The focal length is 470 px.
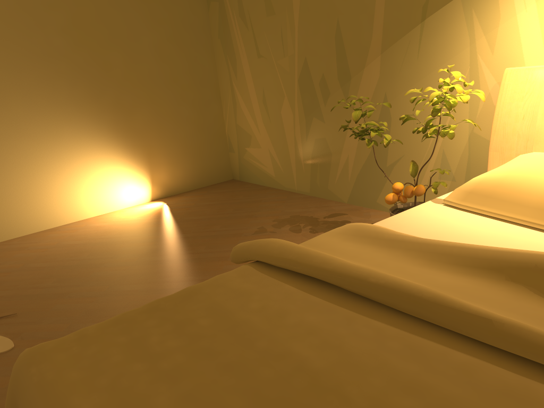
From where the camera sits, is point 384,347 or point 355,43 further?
point 355,43

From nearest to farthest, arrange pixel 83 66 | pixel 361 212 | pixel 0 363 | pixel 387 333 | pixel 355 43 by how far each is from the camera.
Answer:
pixel 387 333 → pixel 0 363 → pixel 355 43 → pixel 361 212 → pixel 83 66

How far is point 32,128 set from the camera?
11.9 ft

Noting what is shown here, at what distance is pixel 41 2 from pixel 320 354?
3619 millimetres

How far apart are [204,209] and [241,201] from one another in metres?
0.32

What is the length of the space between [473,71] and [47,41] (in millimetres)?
3044

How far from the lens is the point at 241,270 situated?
58.8 inches

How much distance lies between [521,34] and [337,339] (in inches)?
75.1

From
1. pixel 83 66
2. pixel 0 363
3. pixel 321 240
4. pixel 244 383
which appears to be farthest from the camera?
pixel 83 66

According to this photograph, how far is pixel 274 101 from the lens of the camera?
3.89 metres

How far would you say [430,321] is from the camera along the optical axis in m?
1.07

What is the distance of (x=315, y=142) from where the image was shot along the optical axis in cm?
361

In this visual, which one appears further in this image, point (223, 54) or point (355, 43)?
point (223, 54)

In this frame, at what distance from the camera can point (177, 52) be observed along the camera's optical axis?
4.23 meters

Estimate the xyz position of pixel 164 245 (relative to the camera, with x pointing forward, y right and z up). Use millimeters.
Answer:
(3091, -702, -274)

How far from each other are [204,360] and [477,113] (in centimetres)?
208

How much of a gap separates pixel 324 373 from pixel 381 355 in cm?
13

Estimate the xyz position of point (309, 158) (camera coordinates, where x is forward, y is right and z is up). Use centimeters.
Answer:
(372, 30, 36)

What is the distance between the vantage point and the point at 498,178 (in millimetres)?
1819

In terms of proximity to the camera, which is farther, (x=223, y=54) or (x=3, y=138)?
(x=223, y=54)

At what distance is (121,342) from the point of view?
117 centimetres

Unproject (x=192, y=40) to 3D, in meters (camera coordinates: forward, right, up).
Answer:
(4.30, -0.72, 1.49)

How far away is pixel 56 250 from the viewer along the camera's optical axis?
327 cm
